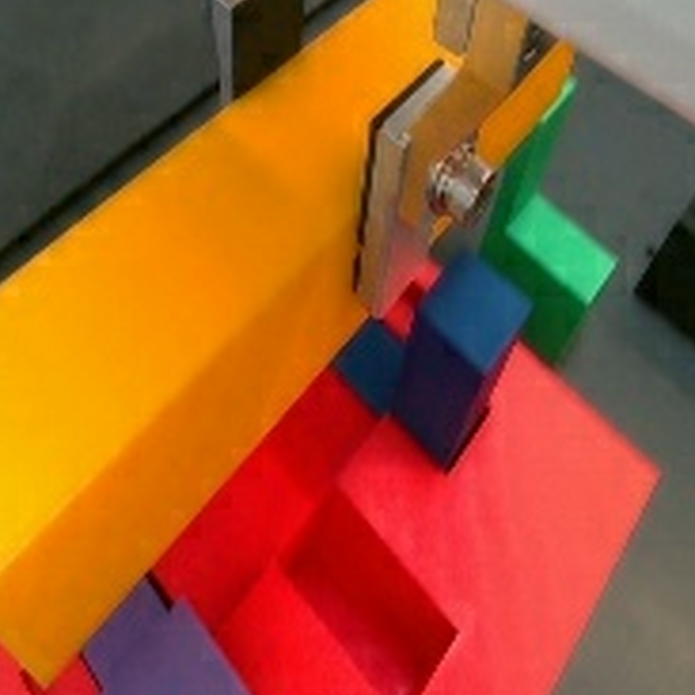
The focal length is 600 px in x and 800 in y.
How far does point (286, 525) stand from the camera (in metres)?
0.242

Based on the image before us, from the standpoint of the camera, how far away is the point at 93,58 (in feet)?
1.147

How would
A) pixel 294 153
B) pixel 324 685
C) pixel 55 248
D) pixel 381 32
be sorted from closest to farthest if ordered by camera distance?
pixel 55 248 → pixel 294 153 → pixel 381 32 → pixel 324 685

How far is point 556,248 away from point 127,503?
0.272m

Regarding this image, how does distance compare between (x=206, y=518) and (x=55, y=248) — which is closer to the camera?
(x=55, y=248)

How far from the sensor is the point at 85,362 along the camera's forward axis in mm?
97

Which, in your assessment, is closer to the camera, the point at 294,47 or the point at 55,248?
the point at 55,248

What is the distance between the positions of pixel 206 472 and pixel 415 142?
0.203ft

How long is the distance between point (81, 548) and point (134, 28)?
338mm

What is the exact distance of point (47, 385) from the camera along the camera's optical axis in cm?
9.4

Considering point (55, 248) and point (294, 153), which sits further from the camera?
point (294, 153)

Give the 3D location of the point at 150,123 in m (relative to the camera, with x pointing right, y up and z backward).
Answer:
(-0.130, 0.111, -0.378)

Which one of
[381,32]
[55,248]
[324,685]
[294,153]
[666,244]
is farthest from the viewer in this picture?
[666,244]

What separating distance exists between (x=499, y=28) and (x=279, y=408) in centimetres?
7.1

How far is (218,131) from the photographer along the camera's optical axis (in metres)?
0.127

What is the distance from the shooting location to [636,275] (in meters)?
0.381

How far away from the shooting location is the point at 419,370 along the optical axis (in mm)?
227

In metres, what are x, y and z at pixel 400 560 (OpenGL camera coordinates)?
(0.020, -0.061, -0.231)

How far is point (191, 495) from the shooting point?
116 millimetres

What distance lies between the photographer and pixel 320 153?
12.9 centimetres

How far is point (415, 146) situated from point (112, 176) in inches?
12.35

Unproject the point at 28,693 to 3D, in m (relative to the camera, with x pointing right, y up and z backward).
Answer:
(-0.110, -0.089, -0.194)

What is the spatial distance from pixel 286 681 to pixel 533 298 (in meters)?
0.202
